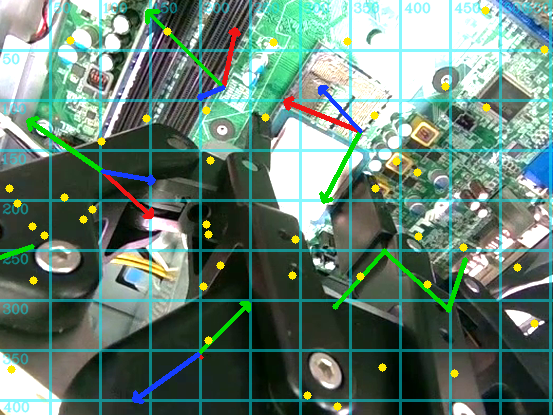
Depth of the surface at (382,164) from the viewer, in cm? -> About 20.7 cm from the camera.
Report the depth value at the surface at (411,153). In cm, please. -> Roughly 20.7 cm from the viewpoint.
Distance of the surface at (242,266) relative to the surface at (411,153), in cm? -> Best guess: 14.6 cm.
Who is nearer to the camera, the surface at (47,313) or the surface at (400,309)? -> The surface at (47,313) is closer to the camera.
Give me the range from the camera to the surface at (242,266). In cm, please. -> Its depth is about 8.8 cm.
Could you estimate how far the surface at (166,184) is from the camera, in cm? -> Roughly 10.4 cm.
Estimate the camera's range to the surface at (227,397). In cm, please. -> It's about 6.2 cm away.
